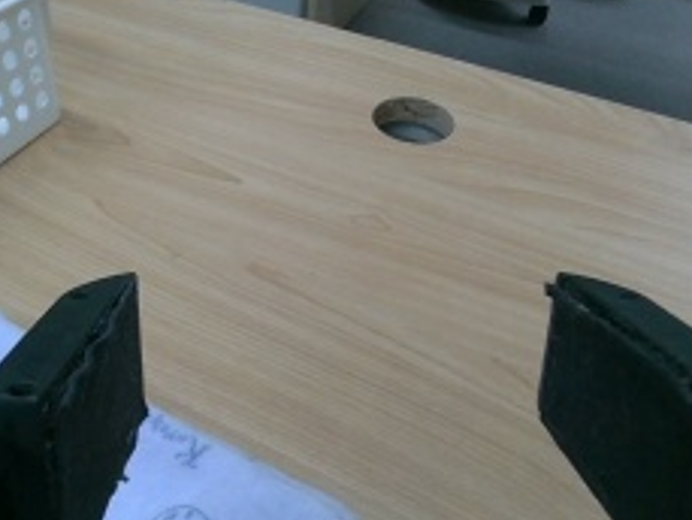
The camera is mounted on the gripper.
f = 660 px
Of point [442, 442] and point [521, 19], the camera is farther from point [521, 19].
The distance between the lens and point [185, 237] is 0.312 metres.
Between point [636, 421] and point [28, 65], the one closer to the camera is point [636, 421].
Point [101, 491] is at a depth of 0.079 metres.
